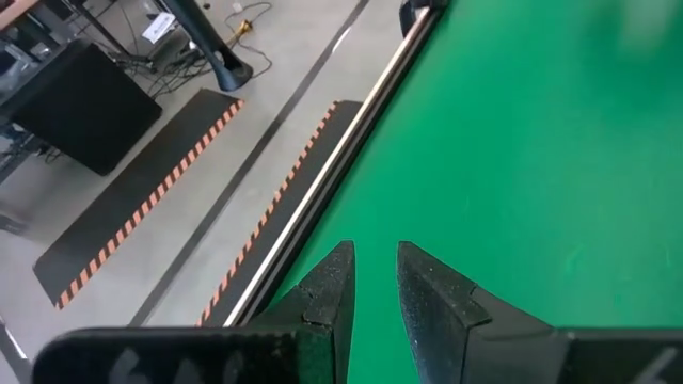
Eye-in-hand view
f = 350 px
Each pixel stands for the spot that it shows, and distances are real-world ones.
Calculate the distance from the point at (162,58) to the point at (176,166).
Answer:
4.5 ft.
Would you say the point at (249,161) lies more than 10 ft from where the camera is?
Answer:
No.
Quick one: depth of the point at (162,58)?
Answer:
9.3 ft.
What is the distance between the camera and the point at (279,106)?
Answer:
6.6 ft.
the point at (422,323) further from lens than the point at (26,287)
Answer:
No.
